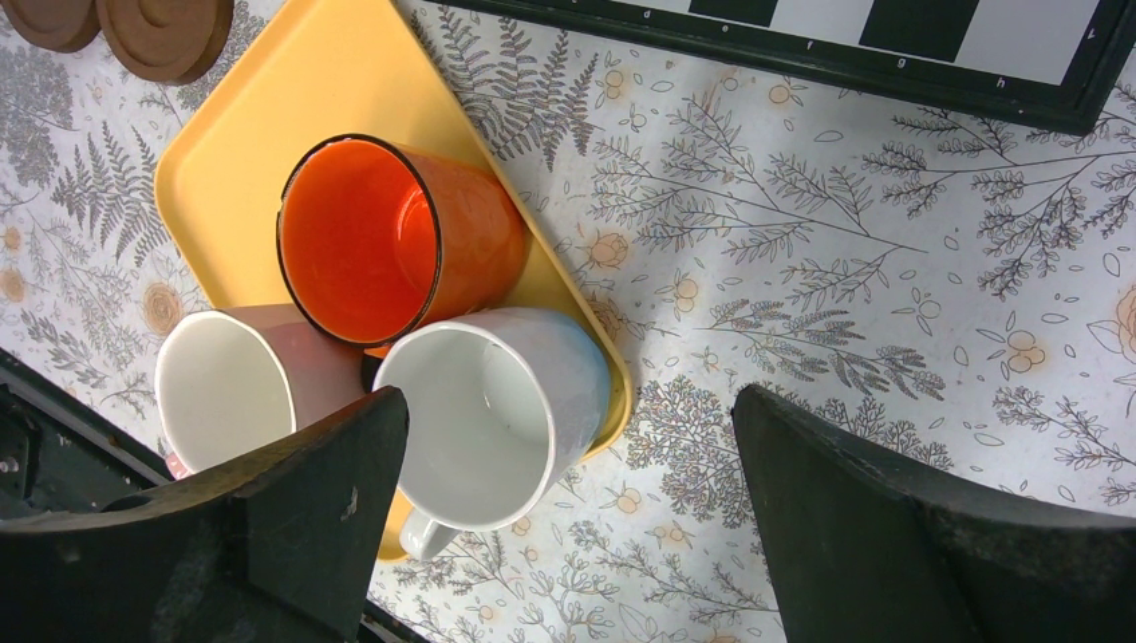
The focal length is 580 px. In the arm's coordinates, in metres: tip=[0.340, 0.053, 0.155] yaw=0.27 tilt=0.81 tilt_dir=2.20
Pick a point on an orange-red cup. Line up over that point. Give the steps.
Orange-red cup: at (399, 228)
Spot straight below the gripper: (678, 328)
Gap right in the picture ≈ -0.152 m
Gap up in the picture ≈ 0.051 m
Picture right, in the arm's axes = (cos(yaw), sin(yaw)) = (cos(0.27), sin(0.27)) = (0.964, 0.267)
Picture up, in the arm's axes = (-sin(yaw), cos(yaw)) = (-0.267, 0.964)
Move = gap right * picture right + gap up * picture up = -0.152 * (0.964, 0.267) + 0.051 * (-0.267, 0.964) = (-0.160, 0.009) m
Goal = tip + move = (0.340, 0.053) + (-0.160, 0.009) = (0.180, 0.062) m
Length of the move = sqrt((-0.160)^2 + 0.009^2) = 0.160 m
Lined up already (within 0.02 m)? 0.160 >= 0.02, so no
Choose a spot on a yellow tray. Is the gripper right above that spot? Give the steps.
Yellow tray: at (332, 74)
Spot straight below the gripper: (678, 328)
Gap right in the picture ≈ -0.201 m
Gap up in the picture ≈ 0.142 m
Picture right, in the arm's axes = (cos(yaw), sin(yaw)) = (cos(0.27), sin(0.27)) = (0.964, 0.267)
Picture up, in the arm's axes = (-sin(yaw), cos(yaw)) = (-0.267, 0.964)
Move = gap right * picture right + gap up * picture up = -0.201 * (0.964, 0.267) + 0.142 * (-0.267, 0.964) = (-0.232, 0.083) m
Goal = tip + move = (0.340, 0.053) + (-0.232, 0.083) = (0.108, 0.136) m
Length of the move = sqrt((-0.232)^2 + 0.083^2) = 0.246 m
Lined up (within 0.02 m)? 0.246 >= 0.02, so no
